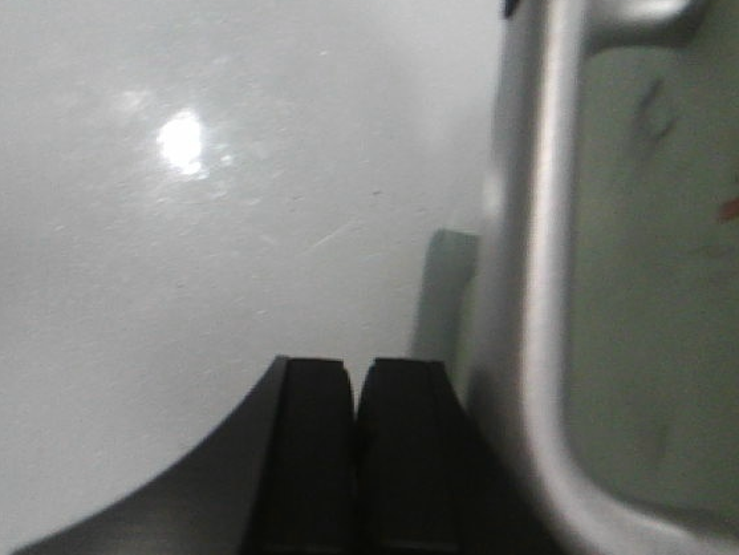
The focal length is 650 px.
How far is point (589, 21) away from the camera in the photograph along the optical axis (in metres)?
0.13

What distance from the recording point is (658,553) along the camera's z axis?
3.64 inches

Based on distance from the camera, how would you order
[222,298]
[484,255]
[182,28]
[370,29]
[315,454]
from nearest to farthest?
[315,454], [484,255], [222,298], [182,28], [370,29]

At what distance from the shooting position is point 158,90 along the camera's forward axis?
33.2 cm

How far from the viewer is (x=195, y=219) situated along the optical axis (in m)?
0.32

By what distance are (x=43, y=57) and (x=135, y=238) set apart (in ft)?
0.34

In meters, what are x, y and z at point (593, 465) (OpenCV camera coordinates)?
(0.052, 0.044, 0.155)

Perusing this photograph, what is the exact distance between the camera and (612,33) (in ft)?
0.46

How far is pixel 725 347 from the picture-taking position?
0.12 m

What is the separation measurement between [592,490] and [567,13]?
0.269 feet

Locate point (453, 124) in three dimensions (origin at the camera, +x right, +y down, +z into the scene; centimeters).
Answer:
(4.9, -9.1, 38.4)

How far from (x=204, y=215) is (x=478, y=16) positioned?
22.2cm

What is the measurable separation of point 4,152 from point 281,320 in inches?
5.93

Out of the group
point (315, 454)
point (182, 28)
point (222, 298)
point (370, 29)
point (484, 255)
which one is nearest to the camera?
point (315, 454)

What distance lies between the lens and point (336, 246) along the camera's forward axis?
1.110 feet

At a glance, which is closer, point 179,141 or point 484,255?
point 484,255

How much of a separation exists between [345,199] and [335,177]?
0.045 ft

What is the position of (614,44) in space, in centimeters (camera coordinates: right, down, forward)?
(5.4, -5.1, 14.3)

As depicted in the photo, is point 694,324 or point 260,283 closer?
point 694,324

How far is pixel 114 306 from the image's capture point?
0.30 m

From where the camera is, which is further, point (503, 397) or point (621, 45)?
point (621, 45)

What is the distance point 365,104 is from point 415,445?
304 mm

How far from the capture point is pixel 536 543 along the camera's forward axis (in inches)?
2.90
